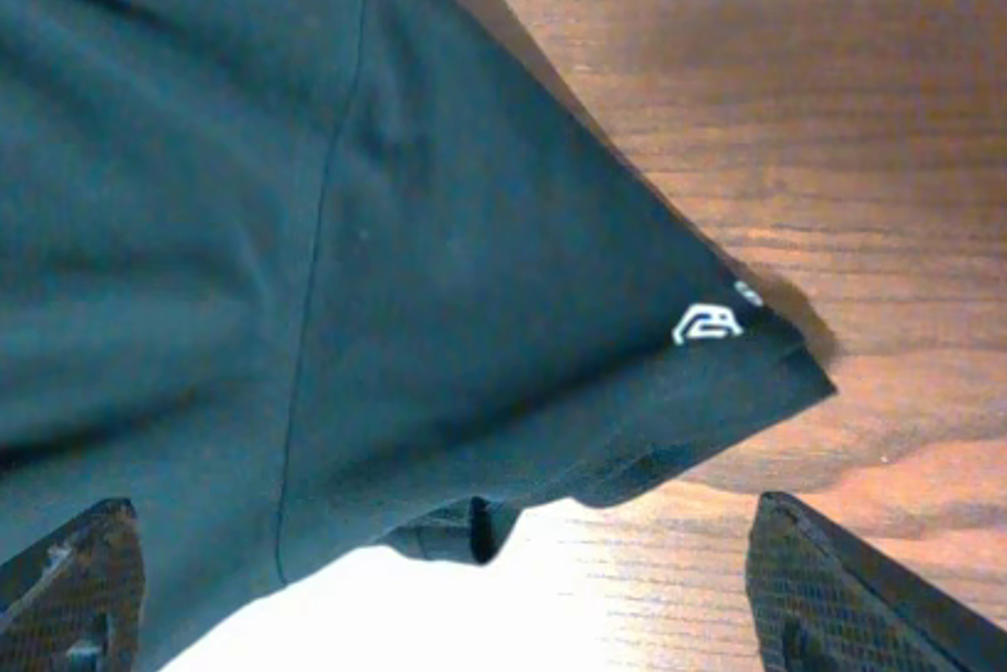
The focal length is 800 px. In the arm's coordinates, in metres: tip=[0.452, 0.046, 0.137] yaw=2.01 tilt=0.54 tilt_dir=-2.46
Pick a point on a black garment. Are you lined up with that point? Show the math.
Black garment: at (146, 226)
Spot straight below the gripper: (506, 432)
Offset right in the image: about -0.116 m
Offset up in the image: about 0.062 m
Image right, in the arm's axes = (cos(yaw), sin(yaw)) = (cos(2.01), sin(2.01)) = (-0.425, 0.905)
Image up, in the arm's axes = (-sin(yaw), cos(yaw)) = (-0.905, -0.425)
Move = offset right * image right + offset up * image up = -0.116 * (-0.425, 0.905) + 0.062 * (-0.905, -0.425) = (-0.007, -0.131) m
Goal = tip + move = (0.452, 0.046) + (-0.007, -0.131) = (0.445, -0.085) m
Length of the move = sqrt((-0.007)^2 + (-0.131)^2) = 0.131 m
Lined up (within 0.02 m)? 0.131 >= 0.02, so no
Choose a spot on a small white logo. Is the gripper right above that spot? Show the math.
Small white logo: at (707, 322)
Spot straight below the gripper: (506, 432)
Offset right in the image: about 0.057 m
Offset up in the image: about 0.032 m
Image right, in the arm's axes = (cos(yaw), sin(yaw)) = (cos(2.01), sin(2.01)) = (-0.425, 0.905)
Image up, in the arm's axes = (-sin(yaw), cos(yaw)) = (-0.905, -0.425)
Move = offset right * image right + offset up * image up = 0.057 * (-0.425, 0.905) + 0.032 * (-0.905, -0.425) = (-0.053, 0.038) m
Goal = tip + move = (0.452, 0.046) + (-0.053, 0.038) = (0.399, 0.084) m
Length of the move = sqrt((-0.053)^2 + 0.038^2) = 0.065 m
Lined up (within 0.02 m)? 0.065 >= 0.02, so no
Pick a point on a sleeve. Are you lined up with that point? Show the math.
Sleeve: at (549, 354)
Spot straight below the gripper: (506, 432)
Offset right in the image: about 0.013 m
Offset up in the image: about 0.023 m
Image right, in the arm's axes = (cos(yaw), sin(yaw)) = (cos(2.01), sin(2.01)) = (-0.425, 0.905)
Image up, in the arm's axes = (-sin(yaw), cos(yaw)) = (-0.905, -0.425)
Move = offset right * image right + offset up * image up = 0.013 * (-0.425, 0.905) + 0.023 * (-0.905, -0.425) = (-0.026, 0.002) m
Goal = tip + move = (0.452, 0.046) + (-0.026, 0.002) = (0.426, 0.048) m
Length of the move = sqrt((-0.026)^2 + 0.002^2) = 0.026 m
Lined up (within 0.02 m)? 0.026 >= 0.02, so no
